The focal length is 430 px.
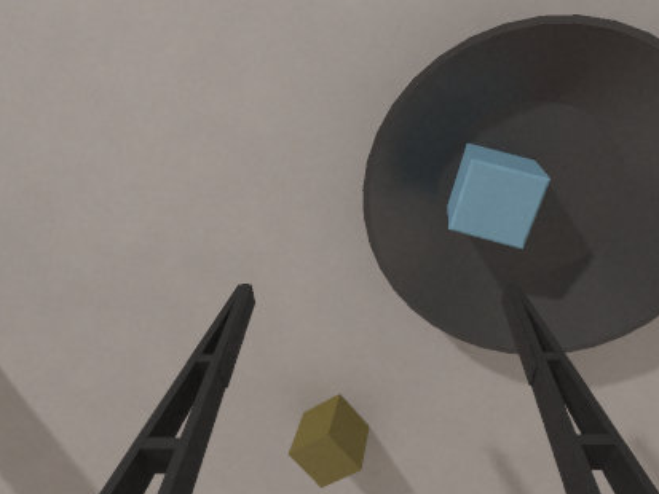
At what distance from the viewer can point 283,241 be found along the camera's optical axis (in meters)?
0.241

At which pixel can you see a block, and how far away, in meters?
(497, 196), 0.166 meters

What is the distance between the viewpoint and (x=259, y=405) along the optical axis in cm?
29.8

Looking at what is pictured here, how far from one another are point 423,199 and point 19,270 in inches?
9.96

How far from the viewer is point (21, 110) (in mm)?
244

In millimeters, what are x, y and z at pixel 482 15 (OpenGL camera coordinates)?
(66, 99, -169)

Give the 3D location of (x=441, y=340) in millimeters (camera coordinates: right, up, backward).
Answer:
(64, -52, -244)

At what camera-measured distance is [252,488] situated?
1.097 feet

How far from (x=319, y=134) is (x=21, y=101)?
0.161 m

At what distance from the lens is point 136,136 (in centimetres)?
23.4

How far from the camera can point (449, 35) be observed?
176 mm

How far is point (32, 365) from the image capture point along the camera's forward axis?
1.081ft

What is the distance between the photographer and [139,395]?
319mm

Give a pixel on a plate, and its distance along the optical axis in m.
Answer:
(602, 158), 0.178 m

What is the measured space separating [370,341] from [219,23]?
0.606ft
